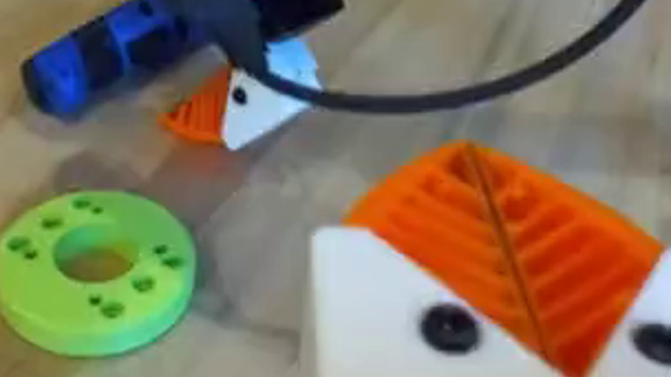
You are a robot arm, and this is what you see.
[request] From where this photo was taken, how far away is the screwdriver located at 104,56 in millimetres? Leave out the unit.
[reply] 462
[request] Work out which of the surface at 193,142 and the surface at 329,38 is closer to the camera.
[reply] surface at 193,142
[request] Which one is closer up, the surface at 250,241 or the surface at 413,155?
[reply] surface at 250,241
